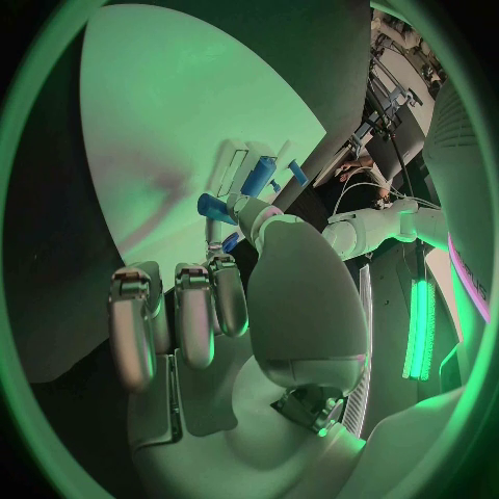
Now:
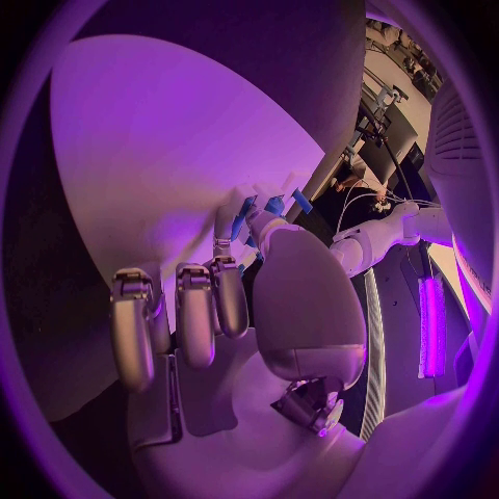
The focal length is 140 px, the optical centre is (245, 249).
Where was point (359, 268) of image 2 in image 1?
[351, 253]
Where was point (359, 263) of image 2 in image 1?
[351, 247]
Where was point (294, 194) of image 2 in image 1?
[291, 166]
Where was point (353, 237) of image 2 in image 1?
[349, 221]
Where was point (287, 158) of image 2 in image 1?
[283, 124]
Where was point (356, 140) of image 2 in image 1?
[364, 133]
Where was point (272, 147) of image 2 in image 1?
[266, 108]
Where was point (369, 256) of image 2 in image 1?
[363, 243]
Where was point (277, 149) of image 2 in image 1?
[271, 111]
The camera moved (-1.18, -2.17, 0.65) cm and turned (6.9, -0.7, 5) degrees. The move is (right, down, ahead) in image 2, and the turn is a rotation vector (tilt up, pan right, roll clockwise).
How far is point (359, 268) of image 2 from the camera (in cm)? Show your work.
Same point in image 1: (351, 253)
Lens distortion: too large to triangulate
Depth by eye ≈ 30.9 cm
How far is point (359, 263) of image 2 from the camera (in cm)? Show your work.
Same point in image 1: (351, 247)
Lens distortion: too large to triangulate
Depth by eye ≈ 29.5 cm
